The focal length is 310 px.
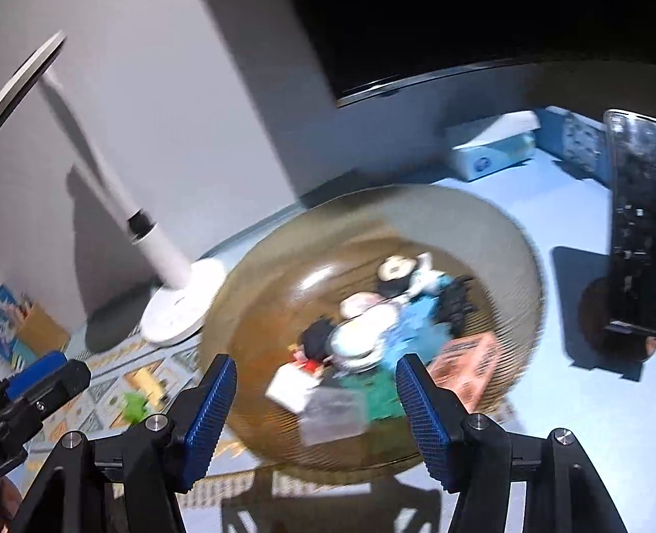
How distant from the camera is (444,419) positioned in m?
0.075

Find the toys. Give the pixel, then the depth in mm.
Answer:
(361, 336), 236 mm

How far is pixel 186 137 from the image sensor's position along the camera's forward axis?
37.9 centimetres

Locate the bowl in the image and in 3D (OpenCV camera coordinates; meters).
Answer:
(508, 245), at (0.143, -0.018, 0.217)

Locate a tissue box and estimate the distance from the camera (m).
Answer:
(493, 149), 0.370 m

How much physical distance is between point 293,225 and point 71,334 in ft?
2.002

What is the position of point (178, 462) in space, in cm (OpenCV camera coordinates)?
(-3.8, 5.0, 6.2)

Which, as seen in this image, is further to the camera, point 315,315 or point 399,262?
point 315,315

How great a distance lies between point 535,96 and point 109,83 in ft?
2.257

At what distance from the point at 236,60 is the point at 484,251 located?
1.223 ft

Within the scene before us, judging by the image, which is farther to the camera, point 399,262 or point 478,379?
point 399,262

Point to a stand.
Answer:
[647,235]

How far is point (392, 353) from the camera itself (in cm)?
23.2

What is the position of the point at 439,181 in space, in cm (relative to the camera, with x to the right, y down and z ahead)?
(16.3, -12.4, 42.5)

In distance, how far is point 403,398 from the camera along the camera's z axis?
107mm

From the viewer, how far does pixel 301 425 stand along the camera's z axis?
18.9 centimetres

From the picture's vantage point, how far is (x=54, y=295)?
18.32 inches

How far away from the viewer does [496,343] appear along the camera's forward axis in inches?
6.95

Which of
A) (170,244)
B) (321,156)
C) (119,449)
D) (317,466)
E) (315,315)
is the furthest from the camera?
(321,156)

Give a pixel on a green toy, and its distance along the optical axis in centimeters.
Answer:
[136,404], 28.1 centimeters

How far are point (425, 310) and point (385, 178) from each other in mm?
274

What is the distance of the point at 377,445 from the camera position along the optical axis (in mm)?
169
